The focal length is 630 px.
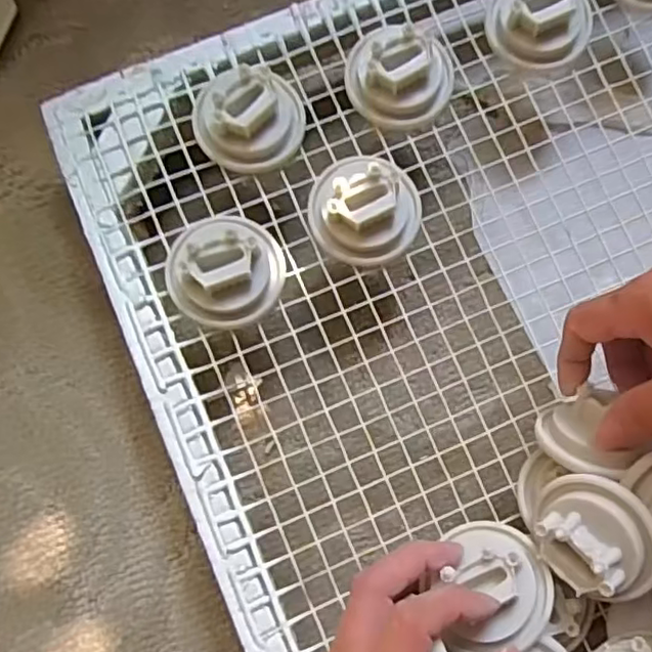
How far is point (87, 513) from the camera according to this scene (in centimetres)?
40.0

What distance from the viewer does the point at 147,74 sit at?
415mm

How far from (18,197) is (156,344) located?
0.588ft

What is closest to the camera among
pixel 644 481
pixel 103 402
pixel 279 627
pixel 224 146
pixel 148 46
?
pixel 644 481

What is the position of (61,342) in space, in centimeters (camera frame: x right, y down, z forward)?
(-17.0, 1.4, 43.3)

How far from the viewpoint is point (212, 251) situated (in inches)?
13.89

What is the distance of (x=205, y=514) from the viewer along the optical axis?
1.095ft

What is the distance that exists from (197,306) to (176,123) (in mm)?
121

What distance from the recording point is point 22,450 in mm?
415

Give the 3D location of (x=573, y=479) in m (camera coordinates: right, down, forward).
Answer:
(0.121, 0.075, 0.288)

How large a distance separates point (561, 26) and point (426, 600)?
33.7 centimetres

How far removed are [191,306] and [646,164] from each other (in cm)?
28.3

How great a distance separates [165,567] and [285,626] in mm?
107

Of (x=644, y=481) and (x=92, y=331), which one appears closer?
(x=644, y=481)

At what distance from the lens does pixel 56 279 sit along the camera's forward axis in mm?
443

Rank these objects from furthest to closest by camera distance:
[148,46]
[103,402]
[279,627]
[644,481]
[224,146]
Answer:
[148,46] → [103,402] → [224,146] → [279,627] → [644,481]

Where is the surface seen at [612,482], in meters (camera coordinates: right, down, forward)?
(0.136, 0.074, 0.277)

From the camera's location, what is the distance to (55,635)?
14.97 inches

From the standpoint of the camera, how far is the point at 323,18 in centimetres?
41.2

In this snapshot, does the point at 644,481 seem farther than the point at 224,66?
No

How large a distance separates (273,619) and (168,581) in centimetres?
9.8

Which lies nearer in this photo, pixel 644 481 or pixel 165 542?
pixel 644 481

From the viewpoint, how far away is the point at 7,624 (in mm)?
385
